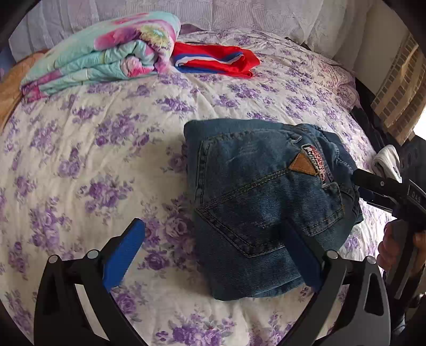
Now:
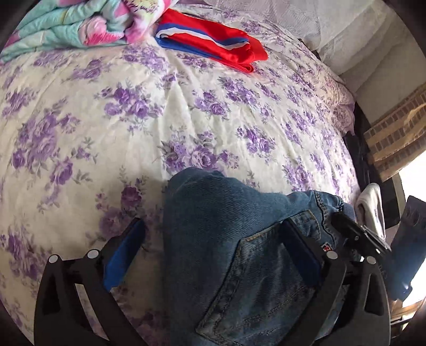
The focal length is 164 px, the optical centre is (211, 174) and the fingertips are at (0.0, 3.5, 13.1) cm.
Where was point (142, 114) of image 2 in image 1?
[184, 110]
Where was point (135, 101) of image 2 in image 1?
[178, 104]
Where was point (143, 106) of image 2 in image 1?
[184, 107]
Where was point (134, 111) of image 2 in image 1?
[180, 109]
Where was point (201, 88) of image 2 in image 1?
[217, 93]
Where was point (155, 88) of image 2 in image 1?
[187, 97]
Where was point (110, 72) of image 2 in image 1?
[156, 91]
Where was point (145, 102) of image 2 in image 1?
[184, 104]
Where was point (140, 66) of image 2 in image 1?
[173, 85]
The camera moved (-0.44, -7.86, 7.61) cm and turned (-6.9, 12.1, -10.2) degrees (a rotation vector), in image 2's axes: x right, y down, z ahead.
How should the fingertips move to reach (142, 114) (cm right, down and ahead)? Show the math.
Match in image 1: (184, 110)
Lens distortion: significant, but it mostly cancels in the depth
Corrected for the turn = (184, 110) rotated by (6.9, -12.1, 10.2) degrees = (159, 74)
Shift in y = 74 - 114 = -40 px
Pixels from centre = 74 - 174 = -100 px
Depth = (focal length × move down - pixels from centre × move ahead) / shift = (164 × (-7.86) - (-100) × 7.61) / (-40) = (-1289.04 - (-761)) / (-40) = -528.04 / (-40) = 13.2 cm
Right of the camera ≈ -6.3 cm
Down from the camera ≈ -5.5 cm
From the fingertips = (right, down, depth) - fingertips = (-6.3, -5.5, 13.2) - (0.0, 3.5, 13.1) = (-6.3, -9.0, 0.1) cm
Between the fingers? no
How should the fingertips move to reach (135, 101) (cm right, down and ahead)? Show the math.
Match in image 1: (178, 104)
Lens distortion: significant, but it mostly cancels in the depth
Corrected for the turn = (178, 104) rotated by (6.9, -12.1, 10.2) degrees = (153, 65)
Shift in y = 65 - 101 = -36 px
Pixels from centre = 65 - 174 = -109 px
Depth = (focal length × move down - pixels from centre × move ahead) / shift = (164 × (-7.86) - (-109) × 7.61) / (-36) = (-1289.04 - (-829.49)) / (-36) = -459.55 / (-36) = 12.8 cm
Right of the camera ≈ -7.0 cm
Down from the camera ≈ -6.7 cm
From the fingertips = (right, down, depth) - fingertips = (-7.0, -6.7, 12.8) - (0.0, 3.5, 13.1) = (-7.0, -10.2, -0.3) cm
Between the fingers? no
